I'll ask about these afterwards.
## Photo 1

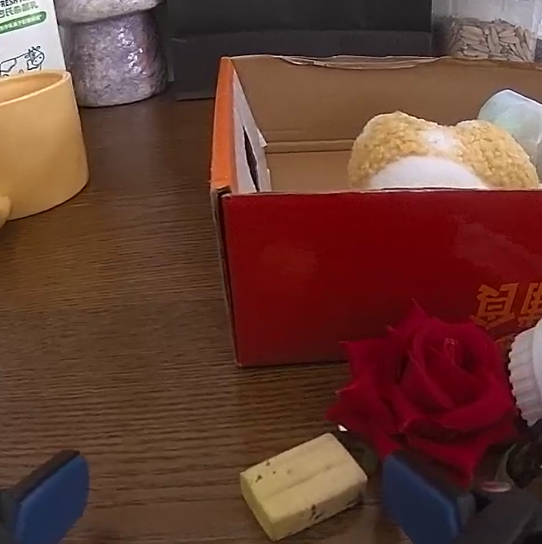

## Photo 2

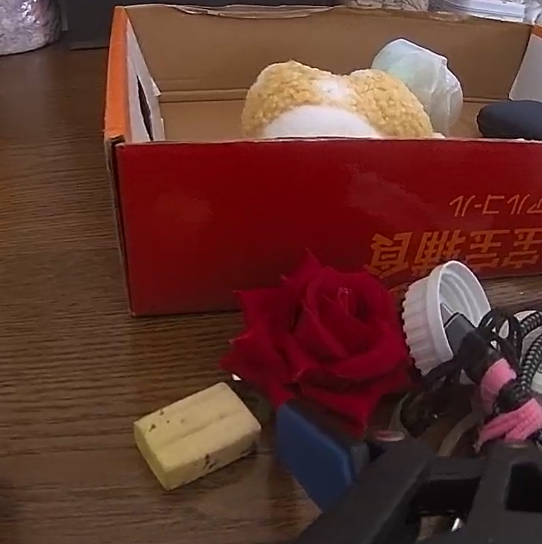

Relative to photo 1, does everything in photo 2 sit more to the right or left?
left
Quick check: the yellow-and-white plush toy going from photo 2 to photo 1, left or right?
right
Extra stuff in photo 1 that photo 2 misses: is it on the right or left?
left
